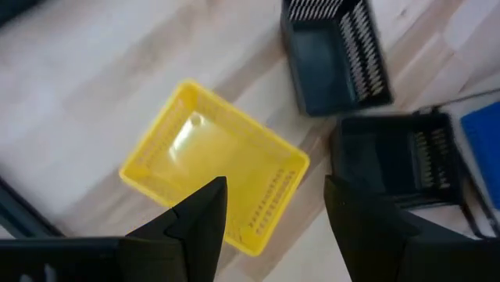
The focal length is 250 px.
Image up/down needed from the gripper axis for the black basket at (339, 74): up
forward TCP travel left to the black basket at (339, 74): 10.4 inches
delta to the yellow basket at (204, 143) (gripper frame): left: 2.7 inches, then down: 1.9 inches, then forward: 7.3 inches
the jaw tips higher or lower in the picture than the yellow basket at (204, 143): lower
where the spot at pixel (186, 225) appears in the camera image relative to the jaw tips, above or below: below
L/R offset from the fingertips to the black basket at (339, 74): right: 4.3 inches
